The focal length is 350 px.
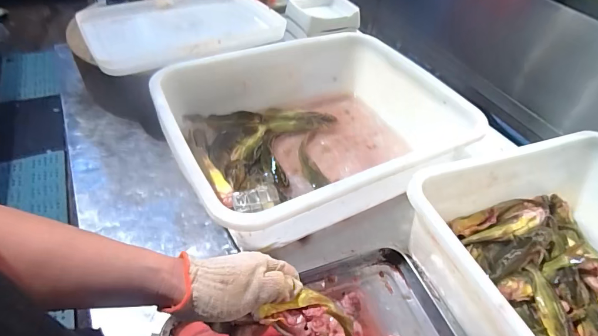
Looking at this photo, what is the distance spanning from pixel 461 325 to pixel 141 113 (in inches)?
27.06

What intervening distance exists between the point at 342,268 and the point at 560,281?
285mm

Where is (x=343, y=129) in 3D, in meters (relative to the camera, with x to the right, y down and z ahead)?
(0.088, -0.075, 0.688)

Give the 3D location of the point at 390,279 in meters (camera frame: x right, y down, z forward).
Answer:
(0.127, 0.154, 0.485)

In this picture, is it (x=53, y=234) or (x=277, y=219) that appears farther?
(x=277, y=219)

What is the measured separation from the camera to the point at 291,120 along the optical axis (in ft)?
2.23

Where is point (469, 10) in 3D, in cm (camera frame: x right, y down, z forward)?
(72.5, -67.0, 150.2)

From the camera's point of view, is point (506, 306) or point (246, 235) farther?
point (246, 235)

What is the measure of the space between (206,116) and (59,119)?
5.116 feet

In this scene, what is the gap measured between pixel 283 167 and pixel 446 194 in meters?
0.26

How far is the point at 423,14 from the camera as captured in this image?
5.680 ft

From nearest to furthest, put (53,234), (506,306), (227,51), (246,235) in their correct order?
(53,234), (506,306), (246,235), (227,51)

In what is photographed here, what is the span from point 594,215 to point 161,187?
698 mm

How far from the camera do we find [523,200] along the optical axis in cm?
55.0

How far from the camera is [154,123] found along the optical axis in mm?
754

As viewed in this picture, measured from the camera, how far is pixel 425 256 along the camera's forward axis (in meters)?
0.48

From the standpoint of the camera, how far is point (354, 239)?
1.687 feet

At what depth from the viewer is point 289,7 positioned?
0.91 meters

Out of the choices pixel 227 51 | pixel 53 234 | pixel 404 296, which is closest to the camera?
pixel 53 234

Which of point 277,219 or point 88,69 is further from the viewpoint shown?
point 88,69

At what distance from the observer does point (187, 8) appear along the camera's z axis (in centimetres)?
77.9

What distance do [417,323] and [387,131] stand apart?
36.3 centimetres

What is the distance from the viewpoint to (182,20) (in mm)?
757
